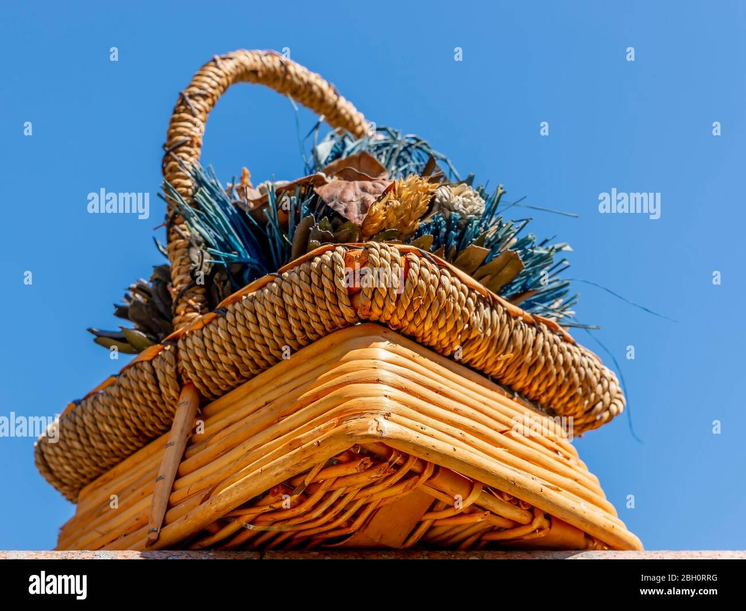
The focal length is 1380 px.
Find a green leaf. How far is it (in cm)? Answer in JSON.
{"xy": [500, 271], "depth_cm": 85.4}
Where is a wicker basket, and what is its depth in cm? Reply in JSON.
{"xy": [335, 400], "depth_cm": 71.9}
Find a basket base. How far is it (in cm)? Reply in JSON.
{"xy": [358, 466], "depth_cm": 70.1}
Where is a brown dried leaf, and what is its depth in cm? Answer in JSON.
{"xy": [351, 196], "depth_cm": 83.8}
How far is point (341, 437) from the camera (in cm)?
69.4
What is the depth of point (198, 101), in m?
0.97
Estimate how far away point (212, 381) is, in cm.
81.0
